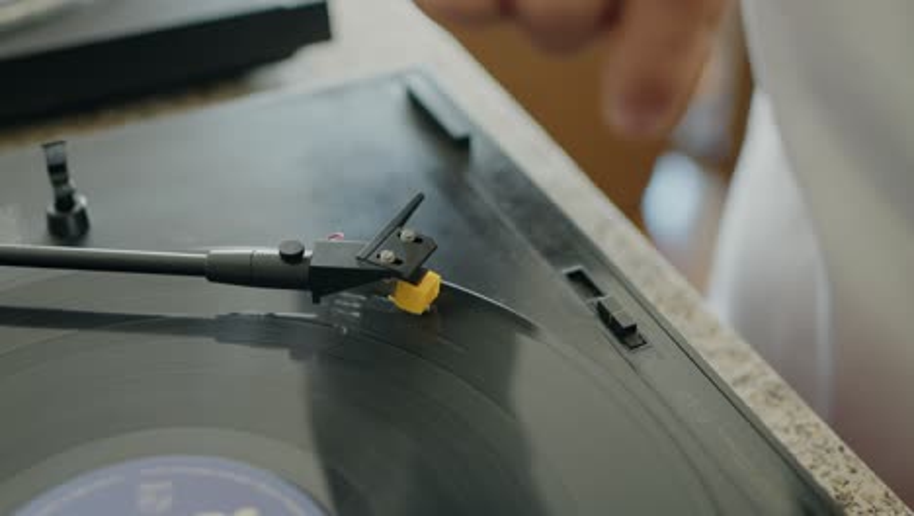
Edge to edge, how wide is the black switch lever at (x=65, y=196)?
Approximately 1.4 cm.
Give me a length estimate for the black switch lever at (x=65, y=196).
Approximately 3.8 cm.
